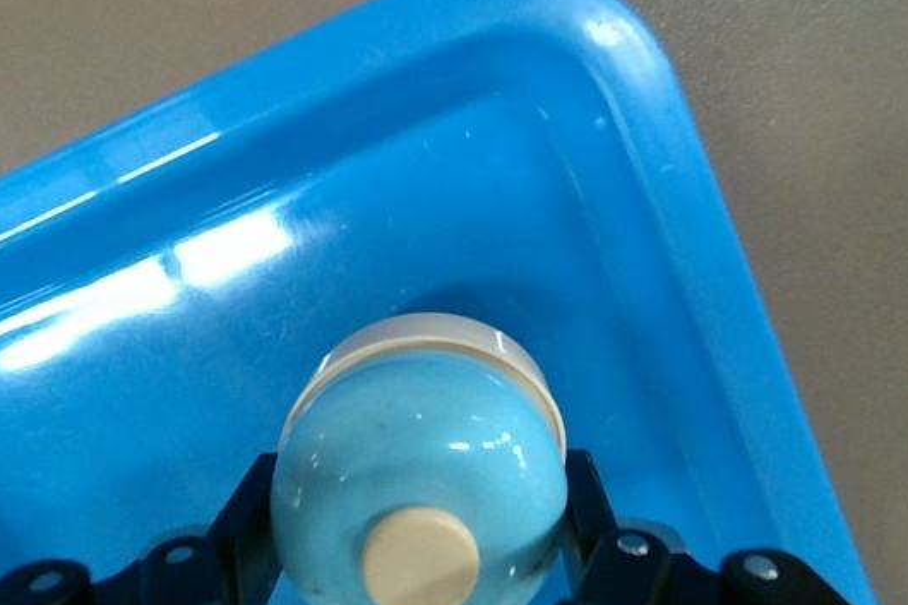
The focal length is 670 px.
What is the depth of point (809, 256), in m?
0.16
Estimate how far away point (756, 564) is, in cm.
10.3
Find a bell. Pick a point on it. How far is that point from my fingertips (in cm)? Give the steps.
Where the fingertips would meet: pixel (422, 479), depth ≈ 16.4 cm
Bell: pixel (424, 485), depth ≈ 11.6 cm
Ahead = object depth − fingertip depth = 11.6 − 16.4 = -4.8 cm
Right of the fingertips ≈ 0.3 cm
Down from the fingertips ≈ -1.6 cm
Total distance = √(ahead² + right² + down²) = √((-4.8)² + 0.3² + (-1.6)²) = 5.1 cm
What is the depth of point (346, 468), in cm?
11.7
